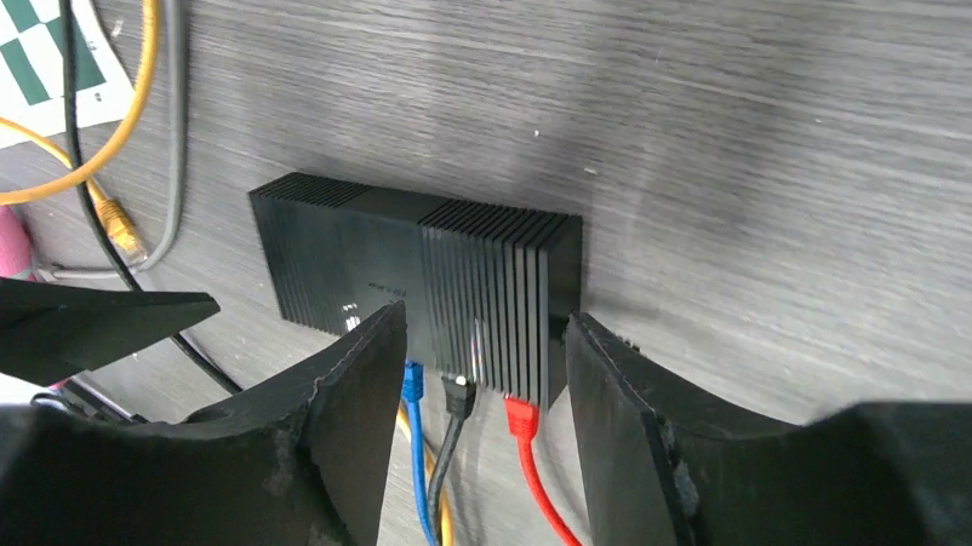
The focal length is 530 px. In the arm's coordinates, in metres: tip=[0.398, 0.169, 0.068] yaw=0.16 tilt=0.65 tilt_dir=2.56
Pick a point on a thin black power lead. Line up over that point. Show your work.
Thin black power lead: pixel (72, 125)
Where the gripper would land: (522, 277)
Offset right in the picture: about -0.284 m
Offset up in the picture: about 0.019 m
Picture right, in the arm's axes = (cos(yaw), sin(yaw)) = (cos(0.16), sin(0.16)) = (0.987, 0.159)
Picture up, in the arm's axes = (-sin(yaw), cos(yaw)) = (-0.159, 0.987)
Move = offset right * picture right + offset up * picture up = -0.284 * (0.987, 0.159) + 0.019 * (-0.159, 0.987) = (-0.283, -0.026) m
Goal = tip + move = (0.398, 0.169) + (-0.283, -0.026) = (0.115, 0.143) m
Distance to move = sqrt((-0.283)^2 + (-0.026)^2) = 0.284 m
Lined up before moving (within 0.02 m)? 0.284 >= 0.02, so no
